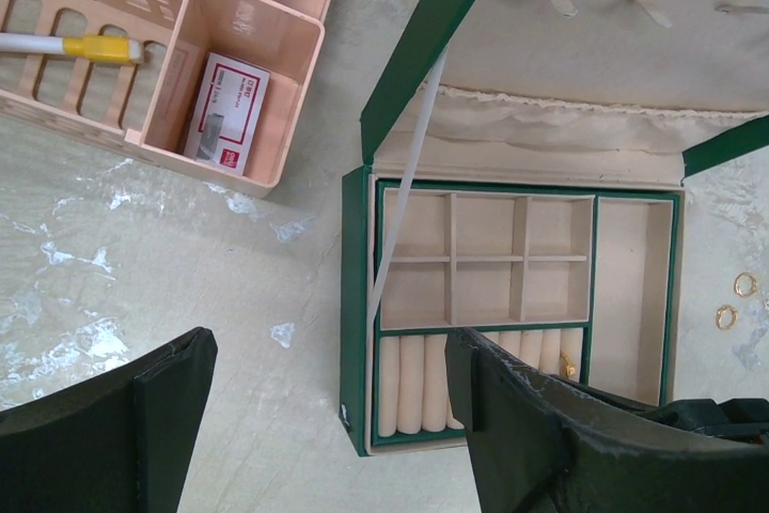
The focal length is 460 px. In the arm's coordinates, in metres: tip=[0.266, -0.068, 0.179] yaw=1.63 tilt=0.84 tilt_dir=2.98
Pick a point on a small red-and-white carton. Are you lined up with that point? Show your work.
Small red-and-white carton: pixel (235, 82)
Spot straight below the gripper: (288, 292)
Error right in the picture ≈ -0.033 m
Error up in the picture ≈ 0.129 m
Picture right, in the arm's axes = (cos(yaw), sin(yaw)) = (cos(1.63), sin(1.63)) = (-0.059, 0.998)
Picture up, in the arm's axes = (-sin(yaw), cos(yaw)) = (-0.998, -0.059)
Move = error right · picture right + error up · picture up = -0.033 · (-0.059, 0.998) + 0.129 · (-0.998, -0.059) = (-0.127, -0.041) m
Goal = tip + move = (0.266, -0.068) + (-0.127, -0.041) = (0.139, -0.109) m
Distance to move = √((-0.127)² + (-0.041)²) = 0.133 m
Lined up (within 0.02 m)? 0.133 ≥ 0.02, so no
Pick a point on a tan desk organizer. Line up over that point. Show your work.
Tan desk organizer: pixel (119, 107)
Spot straight below the gripper: (288, 292)
Error right in the picture ≈ -0.102 m
Error up in the picture ≈ 0.114 m
Picture right, in the arm's axes = (cos(yaw), sin(yaw)) = (cos(1.63), sin(1.63)) = (-0.059, 0.998)
Picture up, in the arm's axes = (-sin(yaw), cos(yaw)) = (-0.998, -0.059)
Move = error right · picture right + error up · picture up = -0.102 · (-0.059, 0.998) + 0.114 · (-0.998, -0.059) = (-0.108, -0.109) m
Goal = tip + move = (0.266, -0.068) + (-0.108, -0.109) = (0.158, -0.177) m
Distance to move = √((-0.108)² + (-0.109)²) = 0.153 m
Already lined up (within 0.02 m)? 0.153 ≥ 0.02, so no
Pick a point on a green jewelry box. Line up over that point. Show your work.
Green jewelry box: pixel (512, 218)
Spot straight below the gripper: (288, 292)
Error right in the picture ≈ 0.139 m
Error up in the picture ≈ 0.050 m
Picture right, in the arm's axes = (cos(yaw), sin(yaw)) = (cos(1.63), sin(1.63)) = (-0.059, 0.998)
Picture up, in the arm's axes = (-sin(yaw), cos(yaw)) = (-0.998, -0.059)
Move = error right · picture right + error up · picture up = 0.139 · (-0.059, 0.998) + 0.050 · (-0.998, -0.059) = (-0.058, 0.136) m
Goal = tip + move = (0.266, -0.068) + (-0.058, 0.136) = (0.208, 0.068) m
Distance to move = √((-0.058)² + 0.136²) = 0.148 m
Already lined up (within 0.02 m)? 0.148 ≥ 0.02, so no
